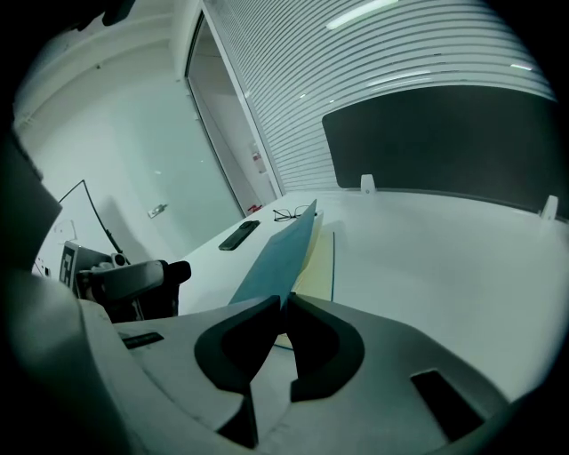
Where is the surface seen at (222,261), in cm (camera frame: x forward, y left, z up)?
(30.9, 15.5, -9.0)

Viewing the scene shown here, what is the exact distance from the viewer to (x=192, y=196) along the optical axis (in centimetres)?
119.3

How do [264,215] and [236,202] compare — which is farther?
[236,202]

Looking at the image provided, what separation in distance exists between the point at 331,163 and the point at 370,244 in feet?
1.202

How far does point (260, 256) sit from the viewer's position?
0.269m

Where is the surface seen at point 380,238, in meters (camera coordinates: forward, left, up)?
(0.197, -0.158, -0.022)

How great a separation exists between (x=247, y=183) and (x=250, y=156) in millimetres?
395

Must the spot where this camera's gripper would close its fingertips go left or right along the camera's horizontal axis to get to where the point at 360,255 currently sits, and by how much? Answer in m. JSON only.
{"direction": "right", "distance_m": 0.121}

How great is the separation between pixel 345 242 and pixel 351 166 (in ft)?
0.837

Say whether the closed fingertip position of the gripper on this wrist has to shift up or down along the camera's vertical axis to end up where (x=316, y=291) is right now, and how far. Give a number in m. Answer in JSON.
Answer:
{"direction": "down", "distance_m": 0.034}

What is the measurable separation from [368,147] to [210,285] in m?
0.495

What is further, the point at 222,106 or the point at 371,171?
the point at 222,106

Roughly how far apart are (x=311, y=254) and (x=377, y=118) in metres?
0.349

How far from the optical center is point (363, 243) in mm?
205

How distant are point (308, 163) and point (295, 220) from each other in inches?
12.54

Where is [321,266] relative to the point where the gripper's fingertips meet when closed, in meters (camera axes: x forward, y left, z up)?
(0.091, -0.062, -0.010)

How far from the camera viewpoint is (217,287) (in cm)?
23.1

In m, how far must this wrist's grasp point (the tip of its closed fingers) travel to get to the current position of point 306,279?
0.091

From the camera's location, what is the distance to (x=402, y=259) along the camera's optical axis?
0.480 ft

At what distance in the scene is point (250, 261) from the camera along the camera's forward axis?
270 mm

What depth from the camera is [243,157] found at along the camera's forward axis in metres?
1.681

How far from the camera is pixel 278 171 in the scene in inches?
27.37

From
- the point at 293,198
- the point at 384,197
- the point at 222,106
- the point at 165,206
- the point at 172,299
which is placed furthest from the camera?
the point at 222,106

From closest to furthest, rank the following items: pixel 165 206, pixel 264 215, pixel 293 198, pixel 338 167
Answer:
pixel 338 167, pixel 264 215, pixel 293 198, pixel 165 206

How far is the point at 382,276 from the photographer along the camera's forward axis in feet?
0.463

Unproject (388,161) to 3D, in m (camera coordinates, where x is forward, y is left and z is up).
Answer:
(0.267, -0.258, 0.160)

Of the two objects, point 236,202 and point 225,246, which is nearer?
point 225,246
